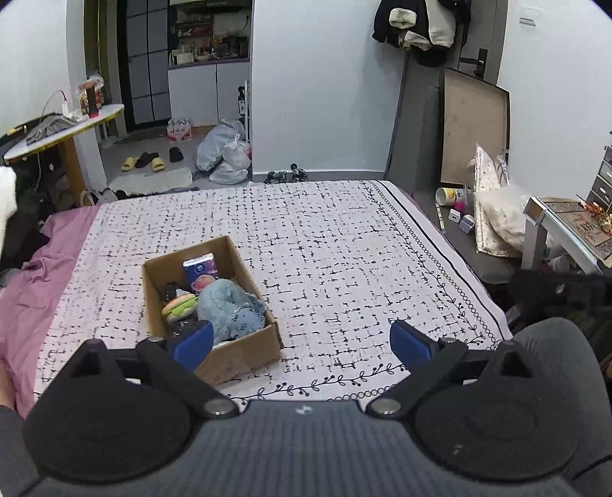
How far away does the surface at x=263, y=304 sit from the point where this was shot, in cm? 34.4
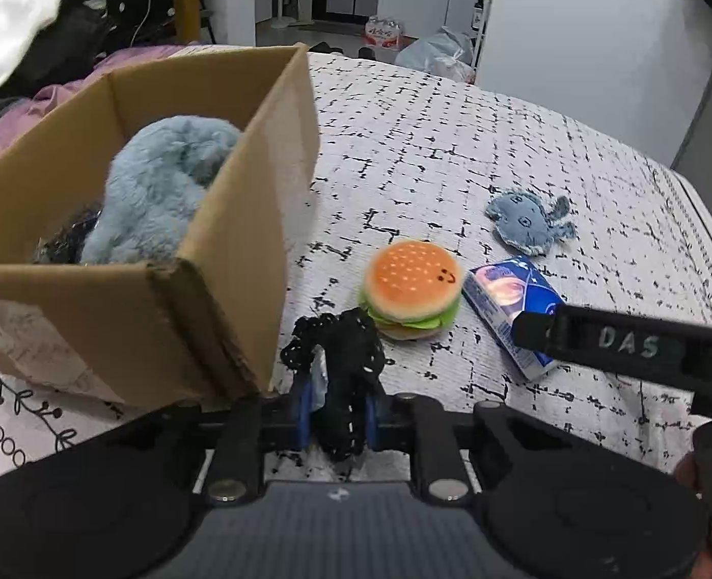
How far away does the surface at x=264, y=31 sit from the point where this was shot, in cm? 232.0
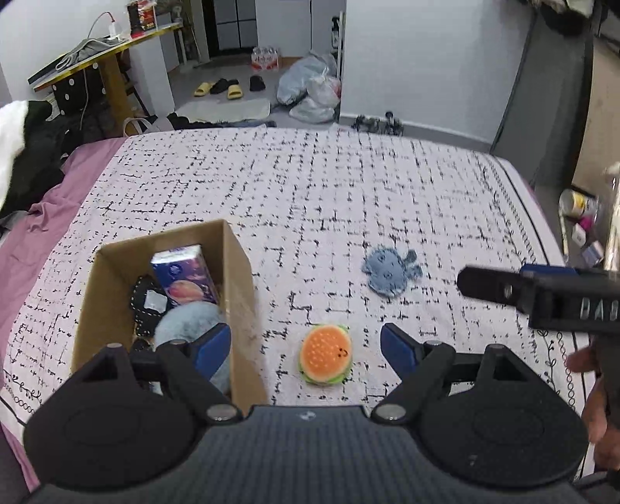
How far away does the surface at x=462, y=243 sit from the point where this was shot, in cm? 37.5
